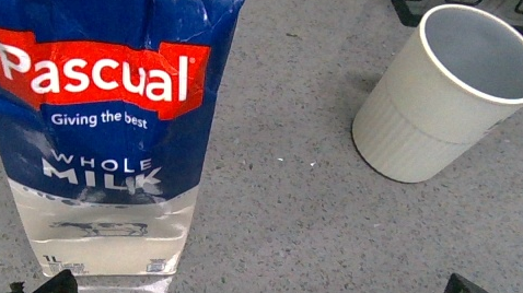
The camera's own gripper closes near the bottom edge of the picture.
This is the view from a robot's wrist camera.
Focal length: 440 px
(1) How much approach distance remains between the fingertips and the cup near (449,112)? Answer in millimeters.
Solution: Around 176 mm to go.
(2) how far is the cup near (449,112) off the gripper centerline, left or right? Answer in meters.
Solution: Close to 0.130 m to the right.
